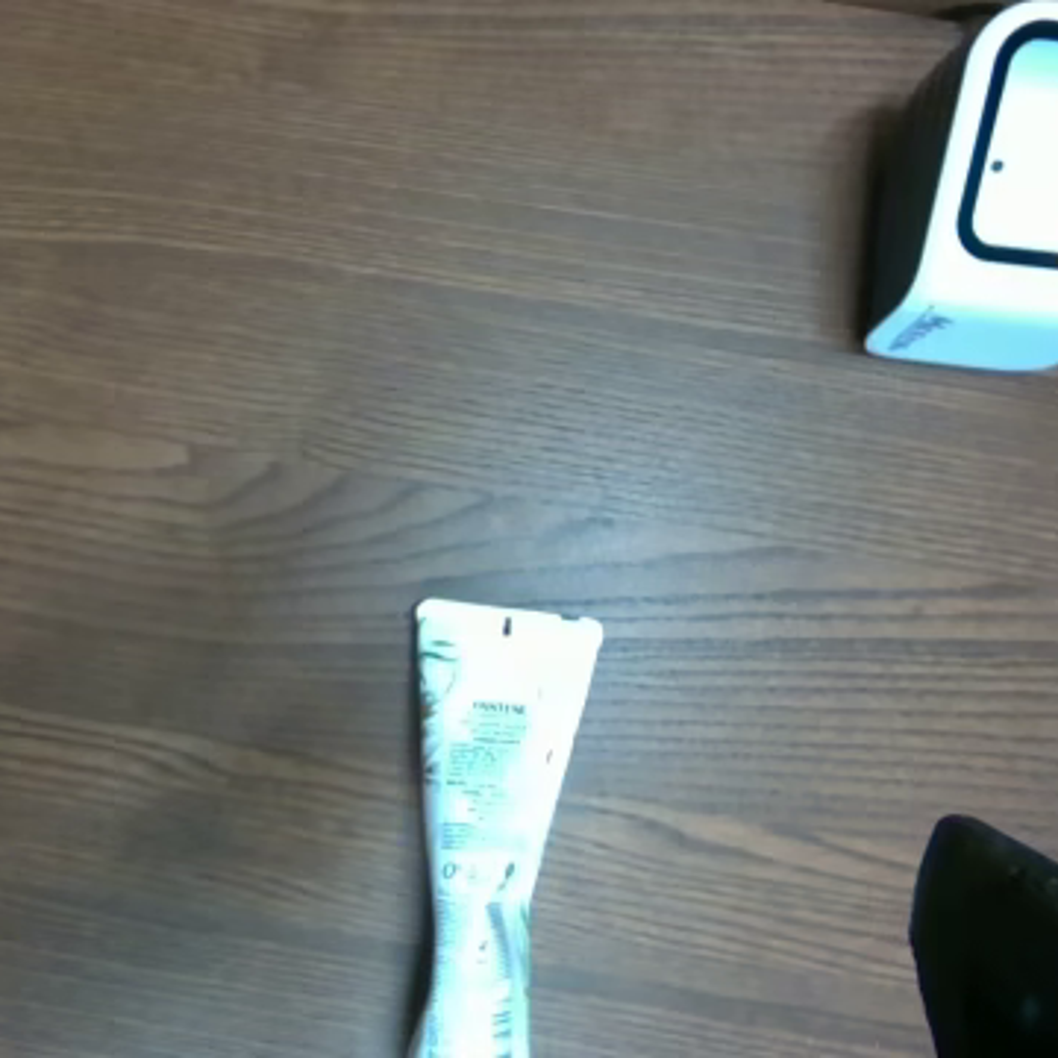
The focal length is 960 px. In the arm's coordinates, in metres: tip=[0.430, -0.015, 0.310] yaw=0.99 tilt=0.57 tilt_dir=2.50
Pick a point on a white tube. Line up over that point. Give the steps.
White tube: at (504, 659)
Spot straight below the gripper: (371, 692)
Offset right in the image ≈ 0.054 m
Offset up in the image ≈ 0.015 m
Image right, in the arm's axes = (cos(yaw), sin(yaw)) = (cos(0.99), sin(0.99)) = (0.549, 0.836)
Image up, in the arm's axes = (-sin(yaw), cos(yaw)) = (-0.836, 0.549)
Move = offset right · image right + offset up · image up = 0.054 · (0.549, 0.836) + 0.015 · (-0.836, 0.549) = (0.017, 0.053) m
Target = tip + move = (0.430, -0.015) + (0.017, 0.053) = (0.447, 0.038) m
Distance to move = √(0.017² + 0.053²) = 0.056 m
Lined up already (within 0.02 m)? 0.056 ≥ 0.02, so no
